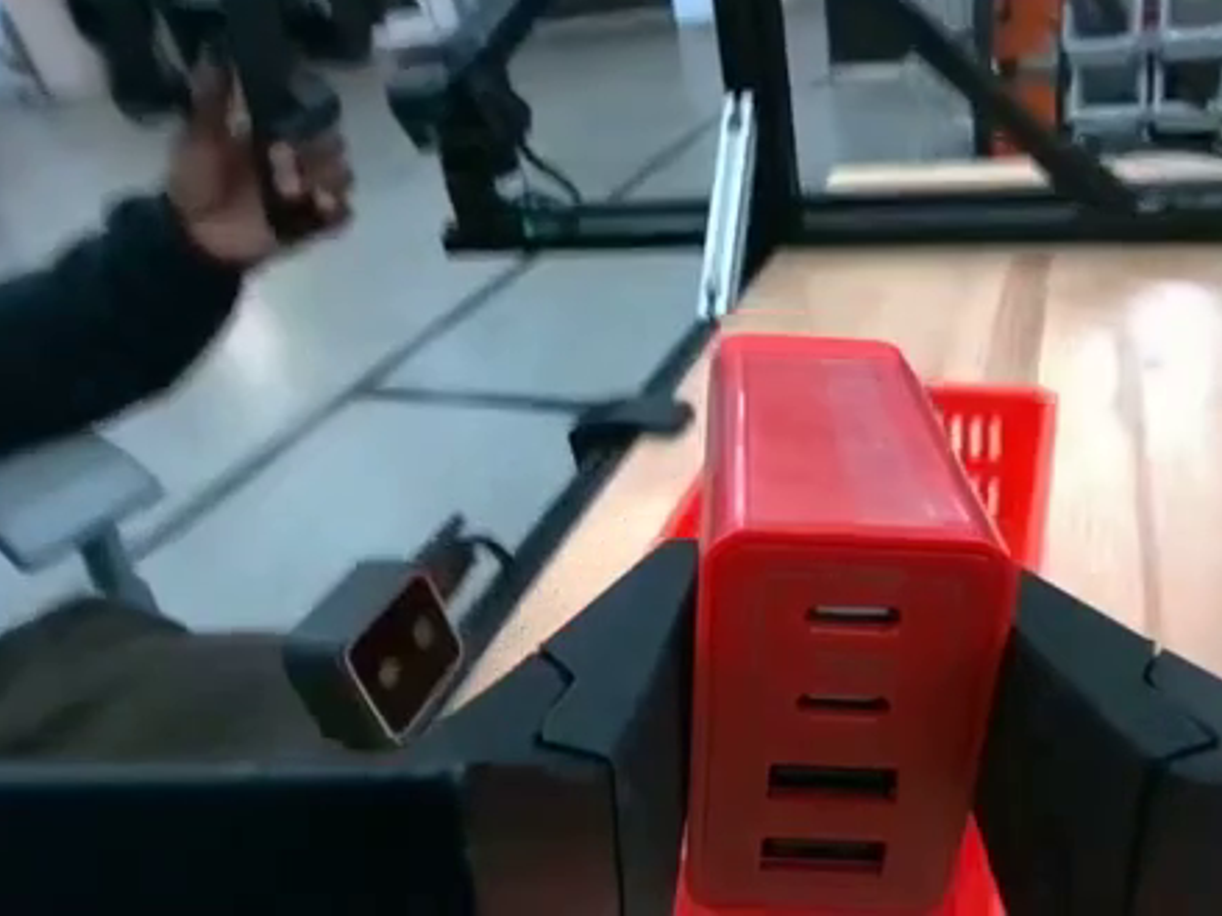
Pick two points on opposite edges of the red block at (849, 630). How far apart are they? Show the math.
Real size ≈ 2.8 cm
Endpoints: (696, 622), (1004, 639)
Size in the image = √((1004 - 696)² + (639 - 622)²) = 308 px
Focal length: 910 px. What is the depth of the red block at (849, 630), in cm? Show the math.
Distance from the camera = focal length × real size / size in the image = 910 × 2.8 / 308 = 8.3 cm
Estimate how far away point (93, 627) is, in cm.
59.4
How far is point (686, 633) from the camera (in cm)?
8.4
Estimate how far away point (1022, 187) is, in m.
0.60
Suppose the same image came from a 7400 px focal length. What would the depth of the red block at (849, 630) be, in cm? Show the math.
Distance from the camera = focal length × real size / size in the image = 7400 × 2.8 / 308 = 67.3 cm
